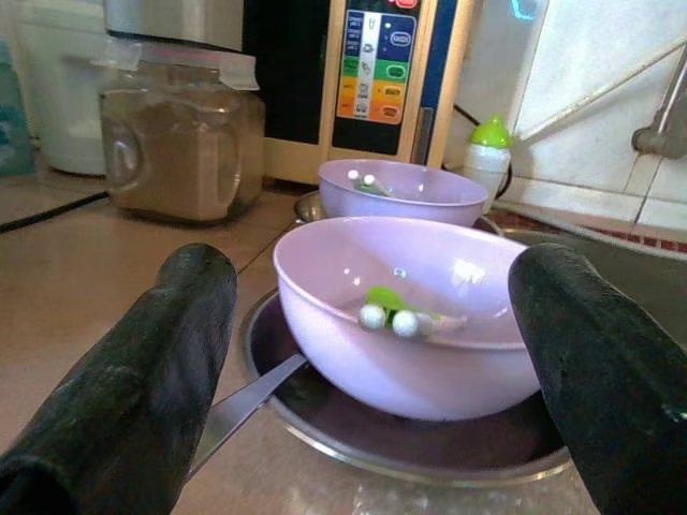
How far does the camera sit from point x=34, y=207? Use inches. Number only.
14.8
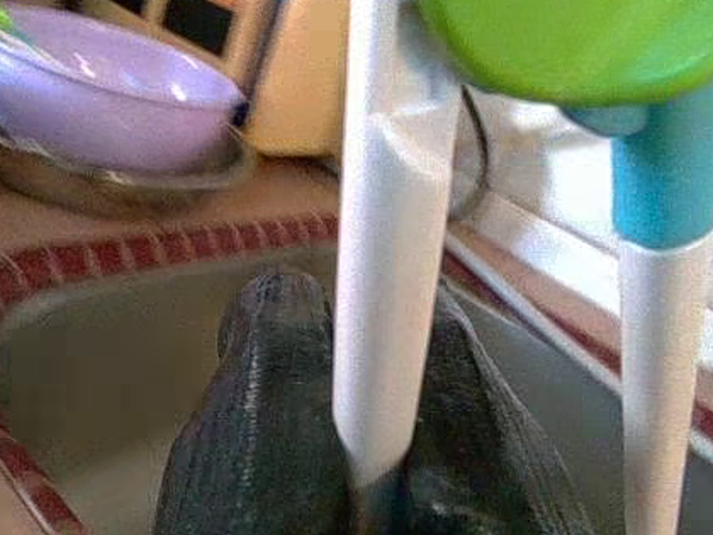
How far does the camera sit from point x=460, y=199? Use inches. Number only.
20.1
